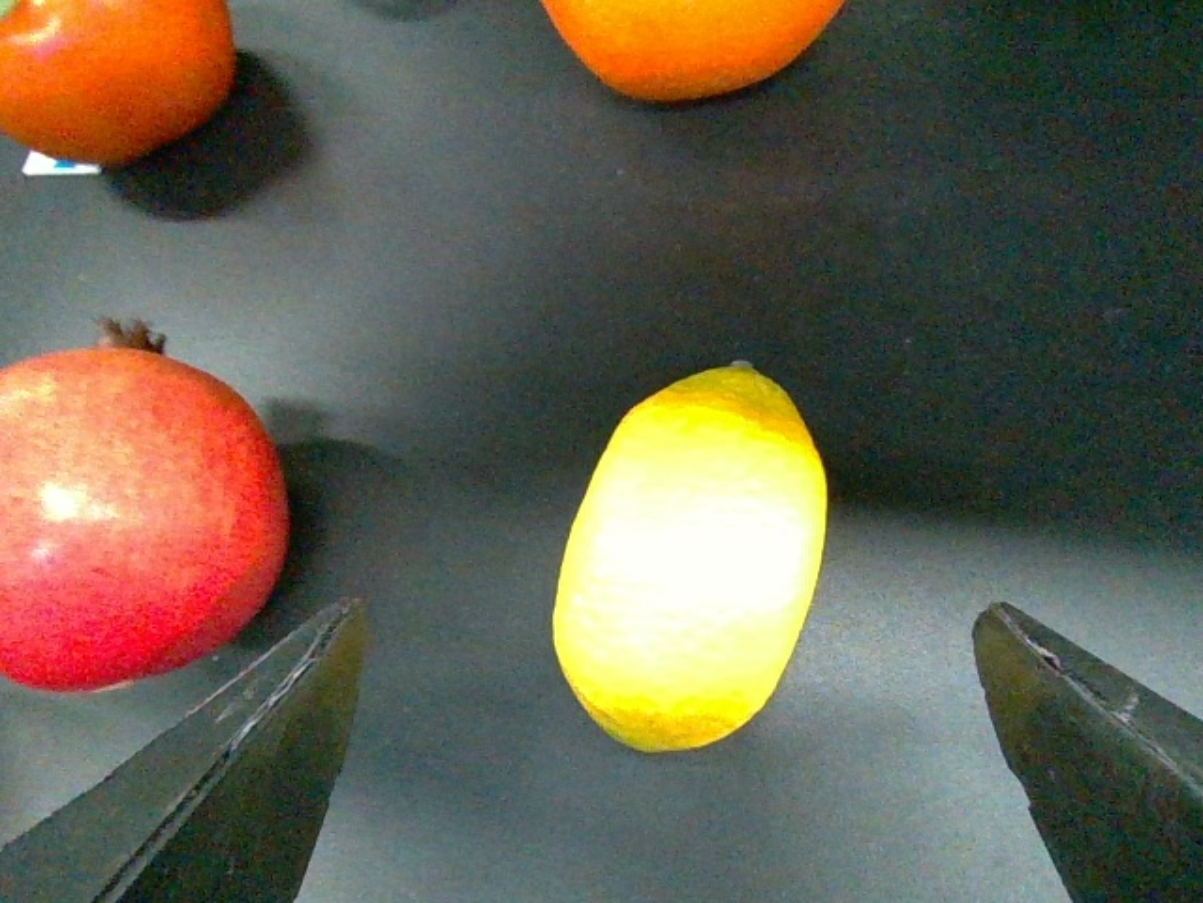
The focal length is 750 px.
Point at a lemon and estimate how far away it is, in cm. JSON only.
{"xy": [692, 557], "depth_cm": 13.4}
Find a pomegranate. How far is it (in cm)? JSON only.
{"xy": [123, 518], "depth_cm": 14.7}
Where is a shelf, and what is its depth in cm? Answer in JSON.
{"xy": [433, 245], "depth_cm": 24.0}
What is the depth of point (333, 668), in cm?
9.0
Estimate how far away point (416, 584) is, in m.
0.204
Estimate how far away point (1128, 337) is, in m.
0.190
